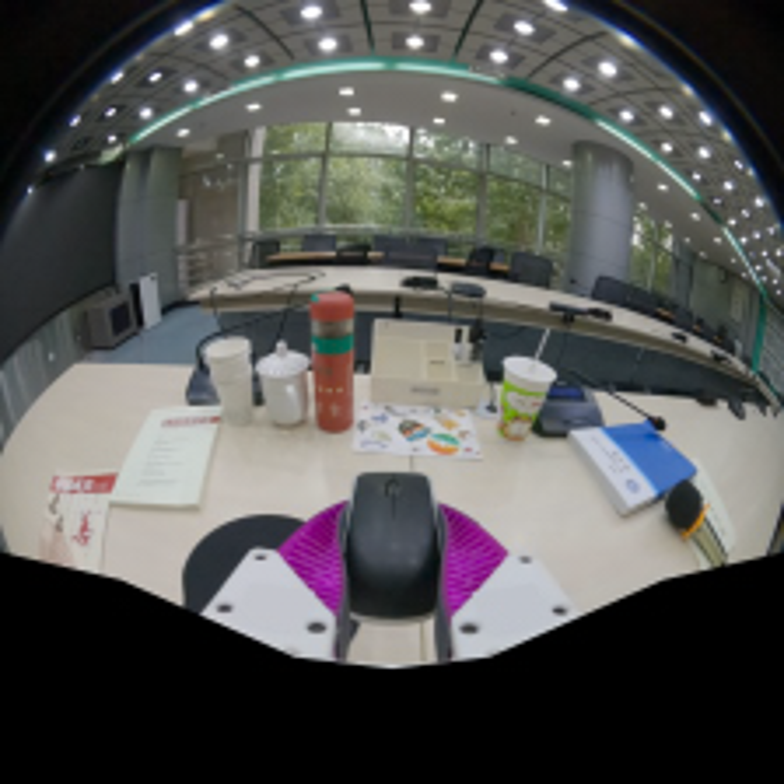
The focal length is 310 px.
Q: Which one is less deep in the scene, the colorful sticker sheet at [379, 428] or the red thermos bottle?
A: red thermos bottle
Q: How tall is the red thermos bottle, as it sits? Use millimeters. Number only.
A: 217
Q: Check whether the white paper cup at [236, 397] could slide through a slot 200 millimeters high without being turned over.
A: yes
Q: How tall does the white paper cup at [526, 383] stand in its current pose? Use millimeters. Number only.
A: 133
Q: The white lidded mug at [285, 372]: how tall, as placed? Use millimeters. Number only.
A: 117
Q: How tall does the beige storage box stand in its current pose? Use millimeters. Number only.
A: 113
